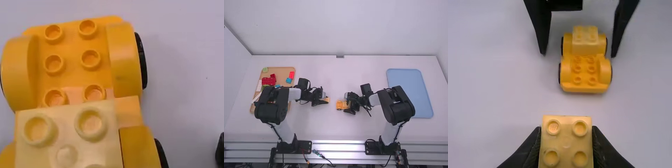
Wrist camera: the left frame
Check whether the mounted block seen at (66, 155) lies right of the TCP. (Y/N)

N

